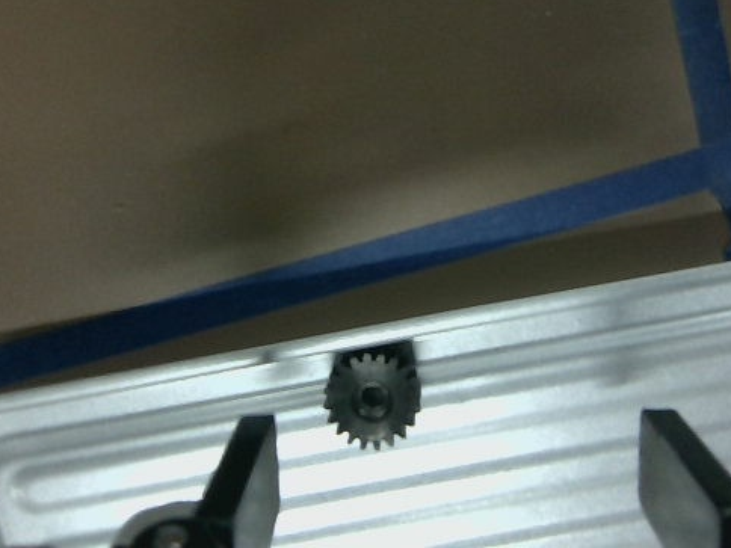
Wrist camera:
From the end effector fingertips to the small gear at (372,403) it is 0.9 inches.
